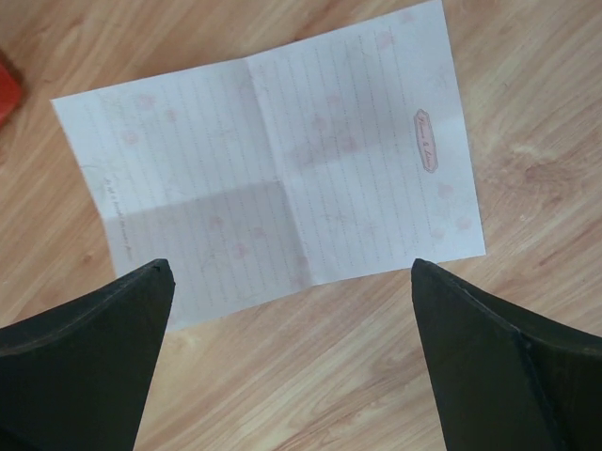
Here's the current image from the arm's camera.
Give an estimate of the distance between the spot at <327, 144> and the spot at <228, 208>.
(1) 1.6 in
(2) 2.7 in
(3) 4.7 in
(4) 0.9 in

(2) 2.7 in

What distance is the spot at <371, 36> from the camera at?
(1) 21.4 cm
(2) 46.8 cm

(1) 21.4 cm

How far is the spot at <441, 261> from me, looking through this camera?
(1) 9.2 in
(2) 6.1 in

(1) 9.2 in

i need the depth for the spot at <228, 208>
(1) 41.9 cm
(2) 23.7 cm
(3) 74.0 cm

(2) 23.7 cm

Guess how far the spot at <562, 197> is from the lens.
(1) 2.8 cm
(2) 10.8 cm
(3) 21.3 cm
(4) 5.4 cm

(3) 21.3 cm

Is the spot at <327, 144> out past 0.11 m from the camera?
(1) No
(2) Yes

(2) Yes

